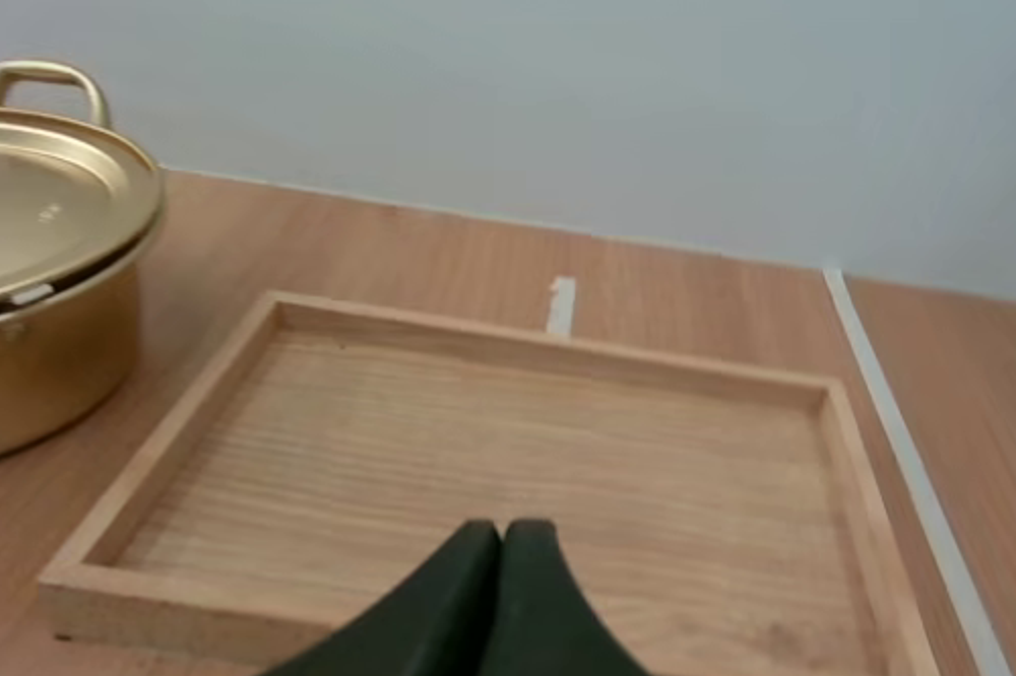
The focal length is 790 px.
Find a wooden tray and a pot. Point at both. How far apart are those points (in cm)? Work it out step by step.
Wooden tray: at (344, 433), depth ≈ 30.3 cm
Pot: at (51, 199), depth ≈ 29.0 cm
Gap in the image plane ≈ 13.8 cm
Depth gap = 30.3 - 29.0 = 1.3 cm
Total distance = √(gap in the image plane² + depth gap²) = √(13.8² + 1.3²) = 13.9 cm
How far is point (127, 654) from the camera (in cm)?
22.7
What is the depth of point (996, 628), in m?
0.282
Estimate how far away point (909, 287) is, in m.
0.495
